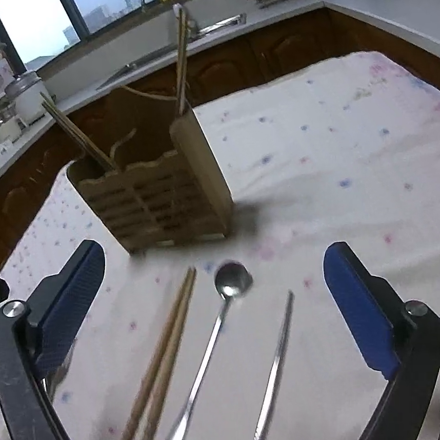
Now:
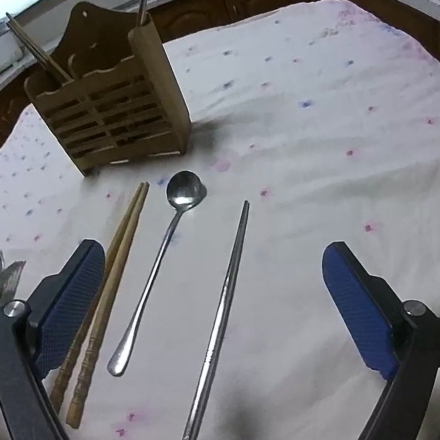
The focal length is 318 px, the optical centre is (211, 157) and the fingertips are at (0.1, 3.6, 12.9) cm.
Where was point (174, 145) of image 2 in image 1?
[218, 230]
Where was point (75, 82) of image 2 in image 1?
[119, 175]
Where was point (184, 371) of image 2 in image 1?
out of view
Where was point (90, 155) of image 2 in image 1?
[135, 237]
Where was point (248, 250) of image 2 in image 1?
[294, 339]
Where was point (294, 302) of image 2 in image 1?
[334, 387]
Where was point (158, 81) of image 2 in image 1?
[201, 173]
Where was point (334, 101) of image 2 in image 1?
[371, 179]
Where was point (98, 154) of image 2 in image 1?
[144, 236]
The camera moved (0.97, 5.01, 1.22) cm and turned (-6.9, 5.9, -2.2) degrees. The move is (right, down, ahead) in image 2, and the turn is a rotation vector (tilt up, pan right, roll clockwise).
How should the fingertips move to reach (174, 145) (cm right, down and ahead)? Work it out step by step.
Same point in image 1: (218, 230)
Lens distortion: small
Without the rotation = (218, 230) rotated by (6.9, -5.9, 2.2) degrees = (183, 190)
Disparity in y = 190 - 145 = 45 px
Pixels from centre = 190 - 157 = 33 px
Depth = (focal length × move down - pixels from centre × move ahead) / disparity = (318 × 5.01 - 33 × 1.22) / 45 = (1593.18 - 40.26) / 45 = 1552.92 / 45 = 34.5 cm
Right of the camera = (x - centre x) × depth / focal length = (174 - 211) × 34.5 / 318 = -4.0 cm
Down from the camera = (y - centre y) × depth / focal length = (145 - 157) × 34.5 / 318 = -1.3 cm
Offset = (right, down, depth) - fingertips = (-4.0, -1.3, 34.5) - (0.1, 3.6, 12.9) = (-4.1, -4.9, 21.6) cm
If I closed now, would that point be between the fingertips? no
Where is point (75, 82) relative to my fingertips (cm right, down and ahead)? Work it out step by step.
Same point in image 1: (119, 175)
Lens distortion: too large to triangulate
Depth ≈ 29.1 cm
Right of the camera ≈ -13.7 cm
Down from the camera ≈ -7.4 cm
Offset = (right, down, depth) - fingertips = (-13.7, -7.4, 29.1) - (0.1, 3.6, 12.9) = (-13.8, -11.0, 16.2) cm
If I closed now, would that point be between the fingertips? no
